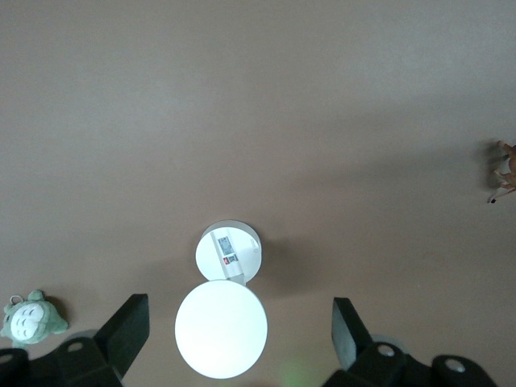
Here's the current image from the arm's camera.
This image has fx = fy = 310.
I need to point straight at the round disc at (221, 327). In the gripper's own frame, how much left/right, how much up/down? left: 3.9 centimetres, down: 12.0 centimetres
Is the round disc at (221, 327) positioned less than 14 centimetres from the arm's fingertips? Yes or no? no
